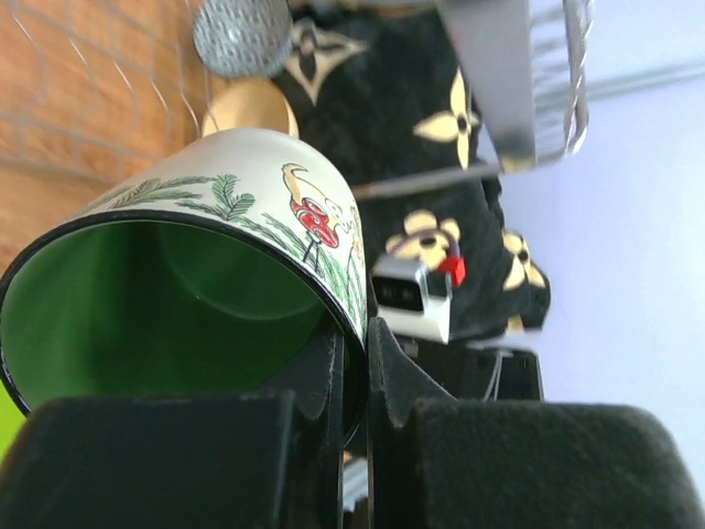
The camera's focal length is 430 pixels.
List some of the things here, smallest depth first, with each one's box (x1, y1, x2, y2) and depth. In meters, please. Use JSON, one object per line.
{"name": "white electronic device", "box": [371, 255, 453, 344], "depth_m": 0.338}
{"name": "metal wire rack", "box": [0, 0, 593, 199], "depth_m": 0.401}
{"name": "beige wooden object", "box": [202, 78, 299, 137], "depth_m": 0.472}
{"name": "gray mesh ball", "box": [194, 0, 293, 78], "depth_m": 0.482}
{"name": "black patterned cloth", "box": [274, 10, 550, 339], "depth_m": 0.602}

